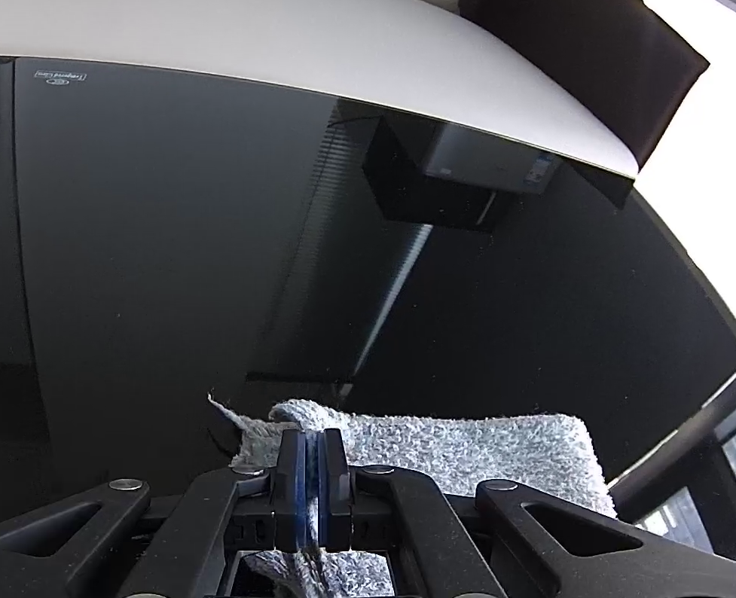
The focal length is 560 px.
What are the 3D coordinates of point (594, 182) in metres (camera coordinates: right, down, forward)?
(0.207, -0.105, 0.479)

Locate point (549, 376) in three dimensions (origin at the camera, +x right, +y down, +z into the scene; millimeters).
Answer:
(90, 38, 267)

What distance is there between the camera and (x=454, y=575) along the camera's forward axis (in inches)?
2.73

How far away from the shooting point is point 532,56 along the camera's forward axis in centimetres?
102.6

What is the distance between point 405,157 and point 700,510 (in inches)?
11.20

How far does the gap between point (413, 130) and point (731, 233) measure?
1173mm

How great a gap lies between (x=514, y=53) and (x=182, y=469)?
98.4 centimetres

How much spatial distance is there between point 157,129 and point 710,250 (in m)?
0.506

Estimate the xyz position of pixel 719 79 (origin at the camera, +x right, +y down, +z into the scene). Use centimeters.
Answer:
(91.8, -56.4, 117.6)

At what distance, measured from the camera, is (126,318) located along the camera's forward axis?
207 mm

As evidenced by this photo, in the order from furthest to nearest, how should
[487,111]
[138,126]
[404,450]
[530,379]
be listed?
[487,111] > [138,126] > [530,379] > [404,450]

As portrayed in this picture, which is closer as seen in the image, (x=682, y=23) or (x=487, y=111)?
(x=487, y=111)

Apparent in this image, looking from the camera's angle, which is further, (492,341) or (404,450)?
(492,341)

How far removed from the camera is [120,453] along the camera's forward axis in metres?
0.169

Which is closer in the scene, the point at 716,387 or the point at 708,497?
the point at 708,497

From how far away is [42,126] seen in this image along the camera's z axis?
275mm

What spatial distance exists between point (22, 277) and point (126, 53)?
0.314 m

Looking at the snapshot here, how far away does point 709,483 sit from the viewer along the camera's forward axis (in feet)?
0.829

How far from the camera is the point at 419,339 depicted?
0.836 ft

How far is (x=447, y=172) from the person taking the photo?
1.246 feet

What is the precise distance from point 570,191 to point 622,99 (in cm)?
52.4

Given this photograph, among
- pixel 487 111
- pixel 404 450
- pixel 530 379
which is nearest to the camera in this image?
pixel 404 450

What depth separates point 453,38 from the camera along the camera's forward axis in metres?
0.835
